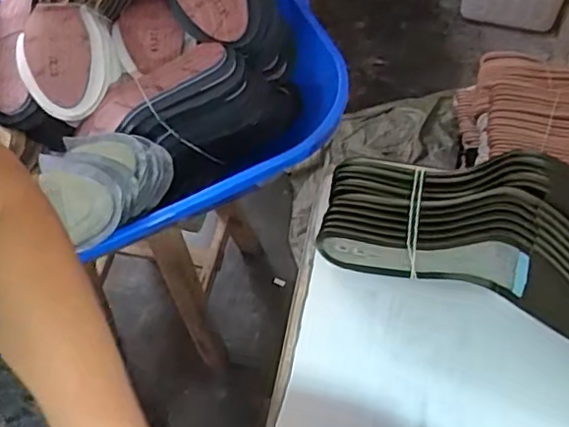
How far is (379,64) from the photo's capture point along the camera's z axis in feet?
5.684

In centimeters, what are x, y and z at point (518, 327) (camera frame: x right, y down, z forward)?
(20.4, 9.9, 54.8)

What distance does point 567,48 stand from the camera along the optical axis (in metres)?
1.675

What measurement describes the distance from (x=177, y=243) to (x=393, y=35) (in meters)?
1.075

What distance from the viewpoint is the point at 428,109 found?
5.285ft

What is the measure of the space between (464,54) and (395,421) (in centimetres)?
139.8

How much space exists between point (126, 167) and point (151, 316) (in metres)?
0.810

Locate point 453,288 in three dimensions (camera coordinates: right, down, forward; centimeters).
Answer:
(15.2, 6.7, 56.2)

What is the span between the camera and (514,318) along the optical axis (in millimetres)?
552

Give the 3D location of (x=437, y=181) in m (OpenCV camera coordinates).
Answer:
(0.142, -0.030, 0.572)

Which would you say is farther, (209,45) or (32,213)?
(209,45)

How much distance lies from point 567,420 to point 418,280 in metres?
0.161

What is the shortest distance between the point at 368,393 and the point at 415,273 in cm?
11.3

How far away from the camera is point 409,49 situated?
67.38 inches

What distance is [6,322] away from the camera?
31.4 cm

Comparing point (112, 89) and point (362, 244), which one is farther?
point (112, 89)

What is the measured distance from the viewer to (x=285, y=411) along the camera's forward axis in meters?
0.538

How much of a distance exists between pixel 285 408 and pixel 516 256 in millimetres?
236

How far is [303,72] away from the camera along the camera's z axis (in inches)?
31.36

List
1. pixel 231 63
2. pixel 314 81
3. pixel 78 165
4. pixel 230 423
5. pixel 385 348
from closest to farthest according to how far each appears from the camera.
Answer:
pixel 385 348
pixel 78 165
pixel 231 63
pixel 314 81
pixel 230 423

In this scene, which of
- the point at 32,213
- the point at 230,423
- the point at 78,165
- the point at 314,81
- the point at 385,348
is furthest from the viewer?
the point at 230,423

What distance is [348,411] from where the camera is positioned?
535 mm

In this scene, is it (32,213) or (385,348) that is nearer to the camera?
(32,213)
